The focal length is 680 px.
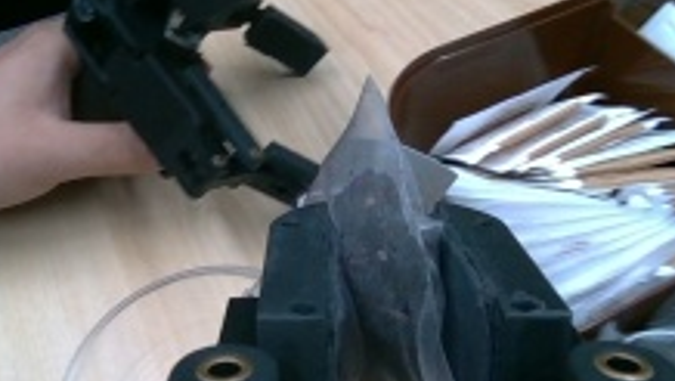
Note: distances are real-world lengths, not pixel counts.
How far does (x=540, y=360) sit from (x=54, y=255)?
0.27 metres

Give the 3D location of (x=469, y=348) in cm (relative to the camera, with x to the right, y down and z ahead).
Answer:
(1.6, 1.9, 8.2)

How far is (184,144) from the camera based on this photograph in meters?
0.25

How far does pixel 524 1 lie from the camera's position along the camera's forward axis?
39.9 centimetres

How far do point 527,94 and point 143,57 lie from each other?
15.2 cm

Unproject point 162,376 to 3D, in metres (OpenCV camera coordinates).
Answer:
(-0.068, 0.072, 0.258)

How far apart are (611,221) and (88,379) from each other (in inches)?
7.96

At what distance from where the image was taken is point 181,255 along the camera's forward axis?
295 millimetres

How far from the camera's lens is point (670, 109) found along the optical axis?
283mm

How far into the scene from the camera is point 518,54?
0.29 metres

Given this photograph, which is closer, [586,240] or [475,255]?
[475,255]

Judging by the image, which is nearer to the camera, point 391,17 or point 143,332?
point 143,332

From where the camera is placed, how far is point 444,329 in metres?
0.09

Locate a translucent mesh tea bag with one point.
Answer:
[382, 289]

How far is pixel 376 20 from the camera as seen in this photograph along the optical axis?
0.40 metres

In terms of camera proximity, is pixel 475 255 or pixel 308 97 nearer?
pixel 475 255

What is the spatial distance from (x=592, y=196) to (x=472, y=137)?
6.0cm

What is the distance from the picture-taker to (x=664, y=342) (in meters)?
0.20
